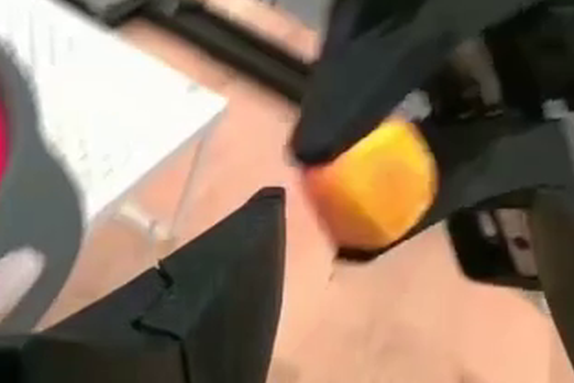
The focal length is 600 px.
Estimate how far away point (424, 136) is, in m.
0.178
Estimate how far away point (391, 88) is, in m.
0.132
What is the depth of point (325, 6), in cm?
289.2
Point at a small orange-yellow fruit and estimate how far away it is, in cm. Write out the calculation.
Pixel: (373, 189)
Endpoints: (325, 220), (432, 156)
Span in the image = √((432 - 325)² + (220 - 156)²) = 125 px
Physical span ≈ 2.7 cm
Depth = focal length × physical span / span in the image = 600 × 2.7 / 125 = 13.0 cm
